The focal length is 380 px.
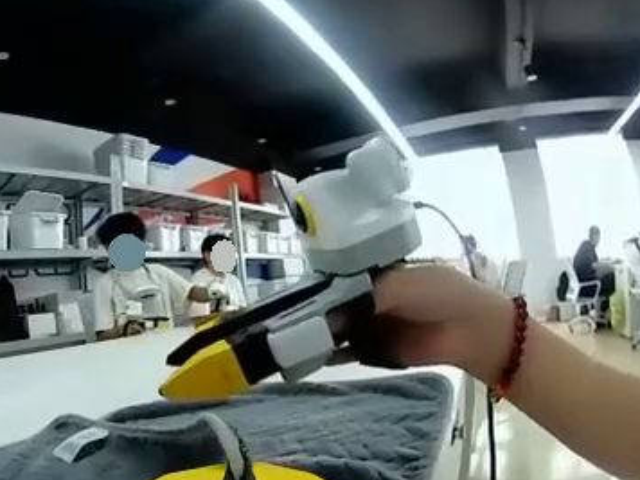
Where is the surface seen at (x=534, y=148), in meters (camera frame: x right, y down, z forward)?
(3.534, -1.559, 5.342)

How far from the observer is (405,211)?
0.768 ft

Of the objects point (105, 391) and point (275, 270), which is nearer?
point (105, 391)

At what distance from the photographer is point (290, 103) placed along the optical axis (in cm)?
398.1

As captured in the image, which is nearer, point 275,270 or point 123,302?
point 123,302

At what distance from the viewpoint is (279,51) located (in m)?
3.029

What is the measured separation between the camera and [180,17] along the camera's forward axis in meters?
2.252

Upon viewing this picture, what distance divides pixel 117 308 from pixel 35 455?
1487 millimetres

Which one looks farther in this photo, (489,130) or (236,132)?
(489,130)

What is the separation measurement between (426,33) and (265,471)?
377.6cm

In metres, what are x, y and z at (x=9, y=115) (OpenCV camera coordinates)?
(-2.466, -1.182, 2.288)

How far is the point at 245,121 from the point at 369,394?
13.232ft

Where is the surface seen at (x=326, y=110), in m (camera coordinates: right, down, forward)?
(0.128, -1.525, 4.342)

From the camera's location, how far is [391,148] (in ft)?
0.762

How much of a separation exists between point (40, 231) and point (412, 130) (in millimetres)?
4689

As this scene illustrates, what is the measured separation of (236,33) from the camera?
2640 millimetres

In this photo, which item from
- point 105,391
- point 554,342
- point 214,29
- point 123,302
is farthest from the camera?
point 214,29

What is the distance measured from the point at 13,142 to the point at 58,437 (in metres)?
3.174

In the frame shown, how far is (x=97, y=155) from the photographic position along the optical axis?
2844 mm

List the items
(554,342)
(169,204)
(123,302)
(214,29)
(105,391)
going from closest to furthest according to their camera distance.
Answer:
(554,342) < (105,391) < (123,302) < (214,29) < (169,204)

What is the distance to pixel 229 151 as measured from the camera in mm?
4602

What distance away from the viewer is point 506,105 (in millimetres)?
4642

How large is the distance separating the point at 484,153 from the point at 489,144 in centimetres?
17.3
